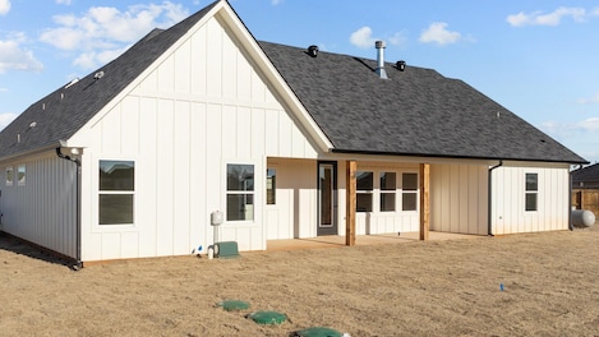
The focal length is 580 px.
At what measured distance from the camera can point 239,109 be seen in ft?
48.9

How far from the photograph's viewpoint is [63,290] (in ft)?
33.5

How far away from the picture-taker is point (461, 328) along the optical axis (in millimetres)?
7673

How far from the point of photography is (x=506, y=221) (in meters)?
20.7

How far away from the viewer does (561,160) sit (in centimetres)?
2203

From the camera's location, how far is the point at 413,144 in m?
18.5

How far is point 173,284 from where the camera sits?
1082 centimetres

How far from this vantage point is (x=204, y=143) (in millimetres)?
14341

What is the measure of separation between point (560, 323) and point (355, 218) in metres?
10.4

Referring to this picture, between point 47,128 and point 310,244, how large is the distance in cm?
821

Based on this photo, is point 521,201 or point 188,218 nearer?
point 188,218

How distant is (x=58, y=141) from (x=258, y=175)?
494cm

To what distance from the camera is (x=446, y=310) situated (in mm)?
8729

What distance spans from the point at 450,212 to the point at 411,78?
19.9 feet

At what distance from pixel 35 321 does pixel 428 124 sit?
50.9 feet

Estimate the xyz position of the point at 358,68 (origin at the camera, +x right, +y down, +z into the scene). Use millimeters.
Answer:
(2287, -3914, 22778)

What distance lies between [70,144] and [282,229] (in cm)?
769

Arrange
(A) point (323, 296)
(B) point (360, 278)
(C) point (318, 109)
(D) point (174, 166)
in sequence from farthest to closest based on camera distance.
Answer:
1. (C) point (318, 109)
2. (D) point (174, 166)
3. (B) point (360, 278)
4. (A) point (323, 296)

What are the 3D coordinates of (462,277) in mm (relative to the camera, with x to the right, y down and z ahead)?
(3275, 2188, 11823)

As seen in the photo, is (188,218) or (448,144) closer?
(188,218)

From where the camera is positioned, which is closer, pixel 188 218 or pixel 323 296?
pixel 323 296

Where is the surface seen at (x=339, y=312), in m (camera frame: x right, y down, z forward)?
(0.57, 2.09, 8.54)

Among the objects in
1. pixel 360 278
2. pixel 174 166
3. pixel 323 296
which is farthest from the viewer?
pixel 174 166
